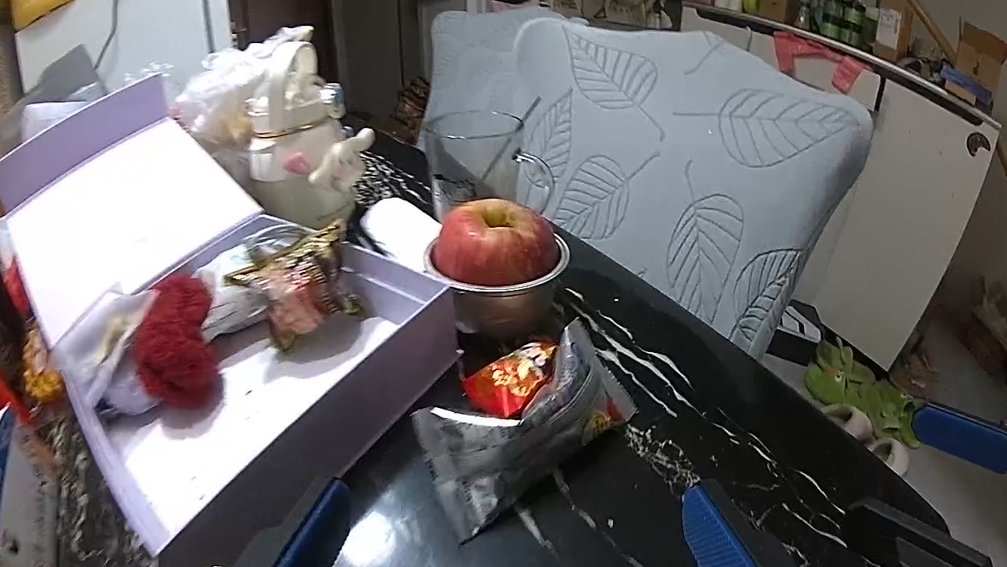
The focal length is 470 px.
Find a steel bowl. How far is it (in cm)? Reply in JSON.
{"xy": [508, 309], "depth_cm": 29.0}
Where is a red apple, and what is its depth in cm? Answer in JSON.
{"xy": [491, 241], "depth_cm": 27.0}
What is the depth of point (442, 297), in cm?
27.0
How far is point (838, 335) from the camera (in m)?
1.349
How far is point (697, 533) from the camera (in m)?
0.101
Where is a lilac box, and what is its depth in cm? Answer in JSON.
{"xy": [197, 481], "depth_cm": 22.5}
